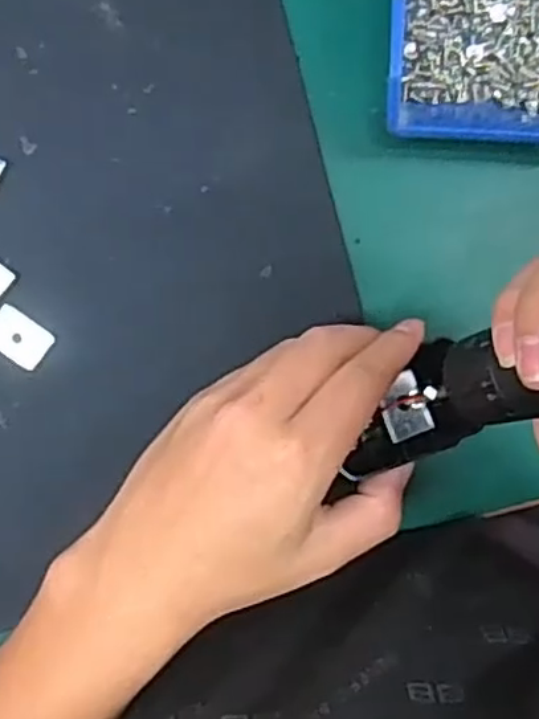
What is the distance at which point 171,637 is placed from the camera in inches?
11.67

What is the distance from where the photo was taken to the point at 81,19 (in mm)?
379

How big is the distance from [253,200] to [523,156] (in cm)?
13.7

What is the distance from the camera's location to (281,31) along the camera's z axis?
1.258ft

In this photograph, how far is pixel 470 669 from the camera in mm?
283

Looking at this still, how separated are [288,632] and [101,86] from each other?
0.259m

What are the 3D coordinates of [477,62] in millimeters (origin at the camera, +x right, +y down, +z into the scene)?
(101, -143, 380)

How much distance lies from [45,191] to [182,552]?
18.9cm

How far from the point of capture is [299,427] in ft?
0.933

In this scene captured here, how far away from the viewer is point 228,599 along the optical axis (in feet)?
0.977

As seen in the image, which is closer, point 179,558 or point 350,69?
point 179,558

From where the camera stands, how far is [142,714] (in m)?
0.311

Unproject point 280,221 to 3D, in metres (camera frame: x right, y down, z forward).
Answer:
(0.006, -0.067, 0.390)

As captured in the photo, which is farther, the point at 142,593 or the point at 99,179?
the point at 99,179

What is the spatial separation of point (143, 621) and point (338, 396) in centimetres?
10.6

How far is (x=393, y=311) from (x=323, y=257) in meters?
0.045

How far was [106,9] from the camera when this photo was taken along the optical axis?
14.92 inches

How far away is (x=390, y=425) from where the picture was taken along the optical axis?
13.38 inches

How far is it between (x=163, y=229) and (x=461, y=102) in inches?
6.17

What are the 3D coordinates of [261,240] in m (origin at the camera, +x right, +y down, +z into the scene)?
(-0.003, -0.058, 0.390)

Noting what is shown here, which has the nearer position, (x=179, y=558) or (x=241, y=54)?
(x=179, y=558)
